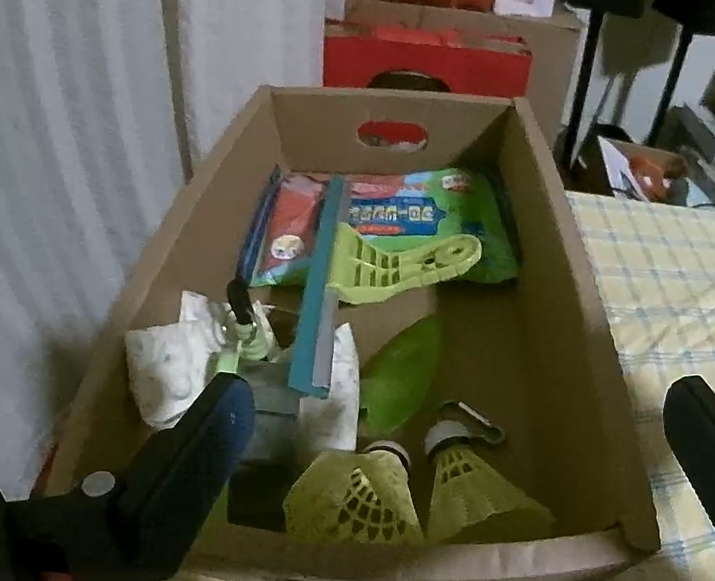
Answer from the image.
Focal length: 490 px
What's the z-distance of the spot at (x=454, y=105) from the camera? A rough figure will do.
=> 388 millimeters
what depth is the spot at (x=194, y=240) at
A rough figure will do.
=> 288 millimeters
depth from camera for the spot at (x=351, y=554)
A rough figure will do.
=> 150 millimeters
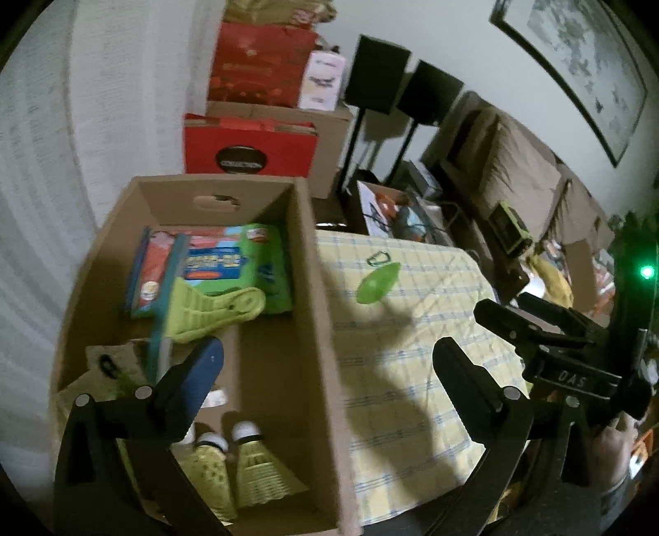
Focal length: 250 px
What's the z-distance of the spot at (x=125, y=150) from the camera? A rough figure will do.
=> 233 millimeters
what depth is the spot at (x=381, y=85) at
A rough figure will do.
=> 573 millimeters
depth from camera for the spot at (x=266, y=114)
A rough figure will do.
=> 512 millimeters
